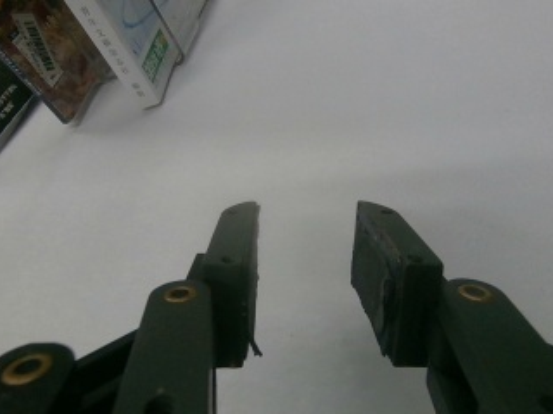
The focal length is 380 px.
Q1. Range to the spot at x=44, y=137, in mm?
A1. About 293 mm.

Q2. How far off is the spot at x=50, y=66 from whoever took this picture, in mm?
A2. About 263 mm.

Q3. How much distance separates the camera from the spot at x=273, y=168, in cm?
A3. About 19 cm.

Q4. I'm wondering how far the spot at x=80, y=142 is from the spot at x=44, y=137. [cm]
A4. About 5 cm.

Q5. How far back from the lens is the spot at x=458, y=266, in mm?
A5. About 130 mm.

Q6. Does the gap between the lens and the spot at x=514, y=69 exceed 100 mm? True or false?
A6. True.

